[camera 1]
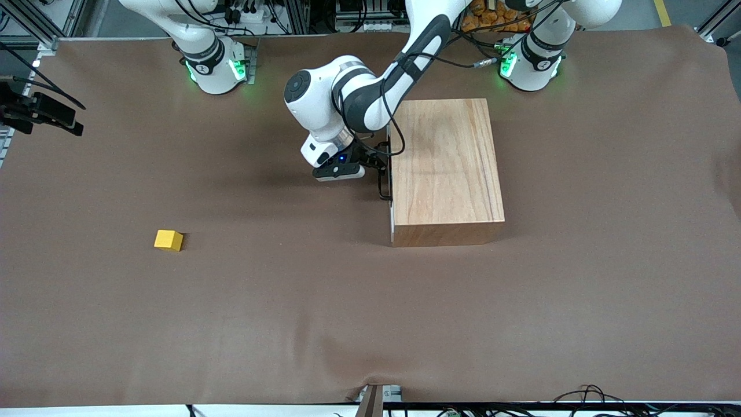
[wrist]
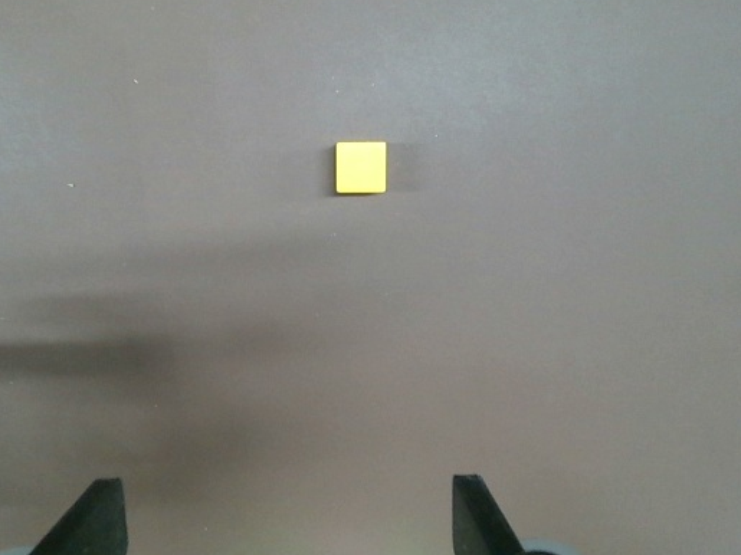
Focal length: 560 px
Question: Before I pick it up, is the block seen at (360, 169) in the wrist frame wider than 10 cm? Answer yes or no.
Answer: no

